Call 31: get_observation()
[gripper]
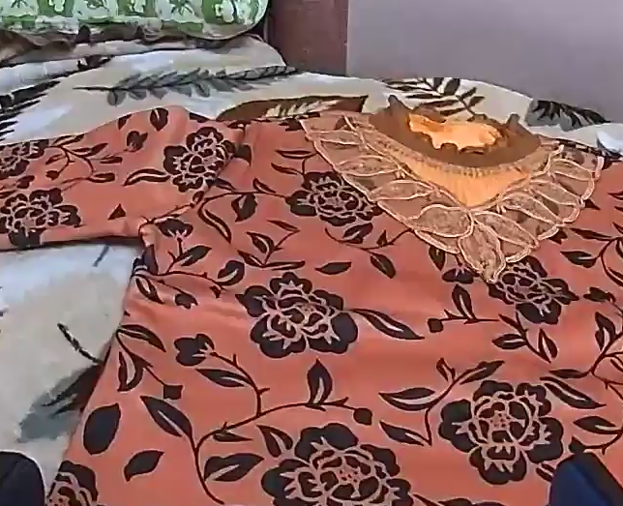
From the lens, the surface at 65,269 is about 40 cm away.
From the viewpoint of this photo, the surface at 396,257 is 43 cm away.
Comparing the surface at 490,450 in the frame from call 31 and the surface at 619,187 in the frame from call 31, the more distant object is the surface at 619,187 in the frame from call 31.
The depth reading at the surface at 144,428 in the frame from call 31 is 30 cm.
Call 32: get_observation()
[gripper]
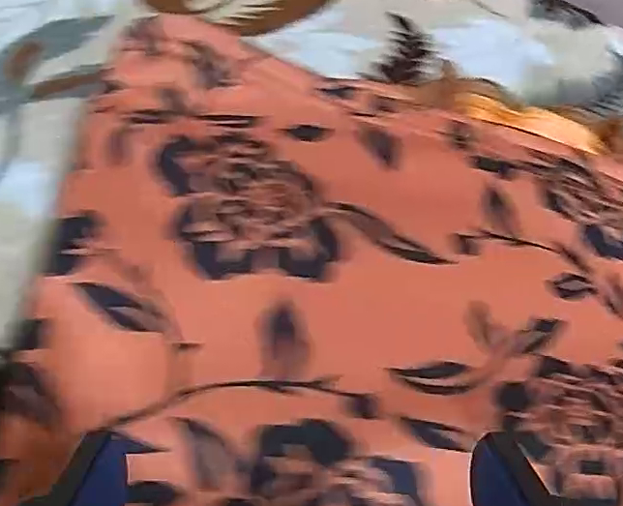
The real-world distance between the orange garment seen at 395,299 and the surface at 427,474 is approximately 7 cm.
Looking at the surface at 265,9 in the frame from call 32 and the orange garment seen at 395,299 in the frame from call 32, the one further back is the surface at 265,9 in the frame from call 32.
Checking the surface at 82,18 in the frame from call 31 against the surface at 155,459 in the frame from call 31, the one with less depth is the surface at 155,459 in the frame from call 31.
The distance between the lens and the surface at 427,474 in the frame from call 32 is 17 cm.
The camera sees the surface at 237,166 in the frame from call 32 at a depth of 23 cm.
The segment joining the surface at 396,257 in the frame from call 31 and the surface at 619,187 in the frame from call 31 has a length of 26 cm.
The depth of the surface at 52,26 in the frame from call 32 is 32 cm.
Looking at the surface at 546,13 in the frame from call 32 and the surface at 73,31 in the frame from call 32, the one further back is the surface at 546,13 in the frame from call 32.
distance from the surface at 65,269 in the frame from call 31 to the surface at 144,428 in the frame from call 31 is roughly 15 cm
